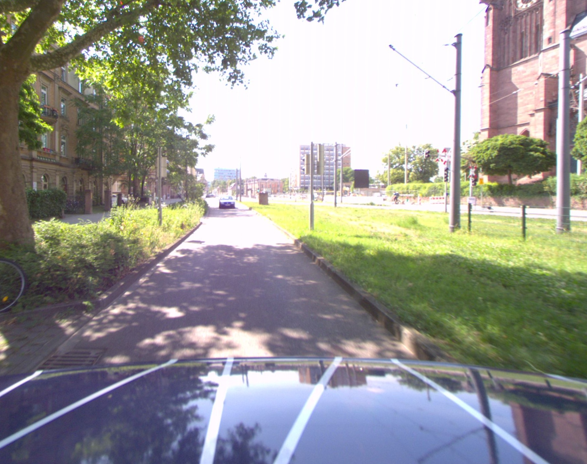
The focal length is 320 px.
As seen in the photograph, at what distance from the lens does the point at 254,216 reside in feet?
75.4

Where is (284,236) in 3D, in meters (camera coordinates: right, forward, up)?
(-0.44, 11.56, -0.15)

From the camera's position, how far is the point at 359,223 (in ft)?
58.2

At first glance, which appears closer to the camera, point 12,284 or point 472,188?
point 12,284

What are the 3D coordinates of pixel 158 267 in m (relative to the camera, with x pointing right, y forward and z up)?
(-3.15, 7.00, -0.84)

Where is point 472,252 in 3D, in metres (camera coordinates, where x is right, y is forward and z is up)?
(4.50, 9.57, -0.46)

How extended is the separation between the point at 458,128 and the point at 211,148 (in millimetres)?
24974

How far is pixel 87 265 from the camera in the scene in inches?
186

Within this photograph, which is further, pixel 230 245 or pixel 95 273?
pixel 230 245

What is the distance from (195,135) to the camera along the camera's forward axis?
116ft

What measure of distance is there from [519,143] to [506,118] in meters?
22.1

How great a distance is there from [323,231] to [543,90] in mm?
44923

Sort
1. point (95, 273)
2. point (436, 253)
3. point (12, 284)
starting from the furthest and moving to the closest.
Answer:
point (436, 253) → point (95, 273) → point (12, 284)

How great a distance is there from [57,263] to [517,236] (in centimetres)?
1473

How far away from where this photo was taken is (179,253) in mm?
8751

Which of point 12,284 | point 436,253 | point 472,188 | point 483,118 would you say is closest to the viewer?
point 12,284

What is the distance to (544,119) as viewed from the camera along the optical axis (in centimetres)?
4360

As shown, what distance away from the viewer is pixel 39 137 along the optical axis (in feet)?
34.9

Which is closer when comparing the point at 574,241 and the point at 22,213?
the point at 22,213

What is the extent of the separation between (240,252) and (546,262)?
7.07 m

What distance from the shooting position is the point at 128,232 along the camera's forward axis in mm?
8407

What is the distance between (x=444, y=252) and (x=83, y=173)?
114 feet

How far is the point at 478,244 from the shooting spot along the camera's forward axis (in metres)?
11.0
